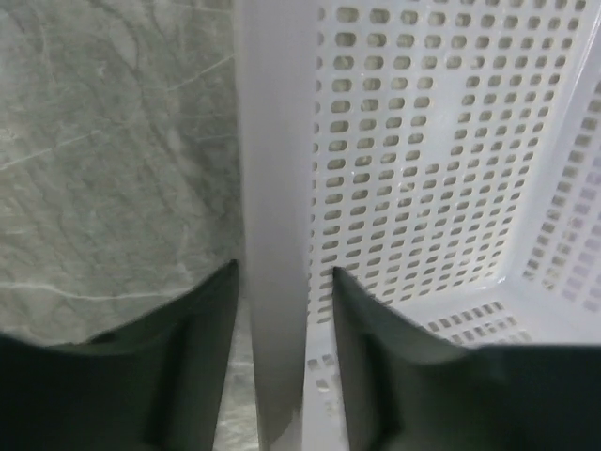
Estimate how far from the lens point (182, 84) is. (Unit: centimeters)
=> 15.0
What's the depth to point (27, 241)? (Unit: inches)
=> 6.1
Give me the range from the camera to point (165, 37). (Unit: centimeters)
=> 14.0
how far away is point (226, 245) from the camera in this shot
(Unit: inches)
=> 7.6
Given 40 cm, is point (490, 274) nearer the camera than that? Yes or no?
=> Yes
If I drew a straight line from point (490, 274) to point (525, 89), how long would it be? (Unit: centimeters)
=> 13.8
